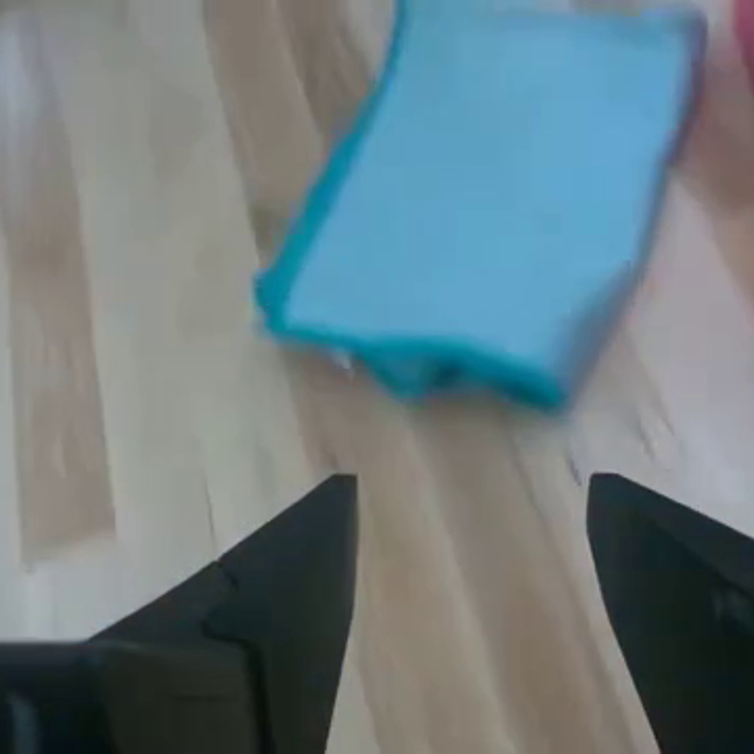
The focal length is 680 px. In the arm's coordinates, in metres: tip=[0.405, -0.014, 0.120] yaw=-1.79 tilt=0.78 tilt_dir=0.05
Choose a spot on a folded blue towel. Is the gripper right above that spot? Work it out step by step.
Folded blue towel: at (493, 200)
Spot straight below the gripper: (542, 582)
Error right in the image ≈ -0.007 m
Error up in the image ≈ 0.144 m
Image right, in the arm's axes = (cos(yaw), sin(yaw)) = (cos(-1.79), sin(-1.79)) = (-0.217, -0.976)
Image up, in the arm's axes = (-sin(yaw), cos(yaw)) = (0.976, -0.217)
Move = error right × image right + error up × image up = -0.007 × (-0.217, -0.976) + 0.144 × (0.976, -0.217) = (0.142, -0.024) m
Target = tip + move = (0.405, -0.014) + (0.142, -0.024) = (0.547, -0.038) m
Distance to move = √(0.142² + (-0.024)²) = 0.144 m
Lined up (within 0.02 m)? 0.144 ≥ 0.02, so no
